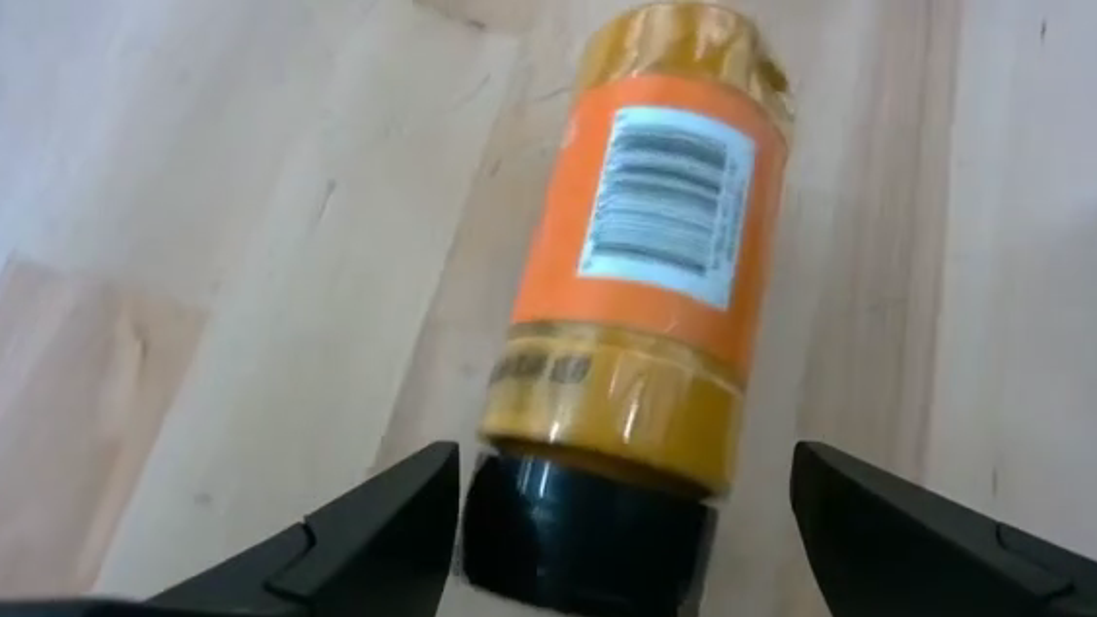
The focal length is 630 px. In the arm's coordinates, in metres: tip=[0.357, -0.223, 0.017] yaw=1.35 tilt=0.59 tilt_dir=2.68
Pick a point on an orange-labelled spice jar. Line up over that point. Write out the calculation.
Orange-labelled spice jar: at (640, 333)
Where the gripper would land: (631, 466)
Gap right in the image ≈ -0.002 m
Gap up in the image ≈ 0.019 m
Image right, in the arm's axes = (cos(yaw), sin(yaw)) = (cos(1.35), sin(1.35)) = (0.219, 0.976)
Image up, in the arm's axes = (-sin(yaw), cos(yaw)) = (-0.976, 0.219)
Move = gap right × image right + gap up × image up = -0.002 × (0.219, 0.976) + 0.019 × (-0.976, 0.219) = (-0.019, 0.002) m
New position = tip + move = (0.357, -0.223) + (-0.019, 0.002) = (0.338, -0.221) m
Distance to move = √((-0.019)² + 0.002²) = 0.019 m
Already lined up (within 0.02 m)? 0.019 < 0.02, so yes
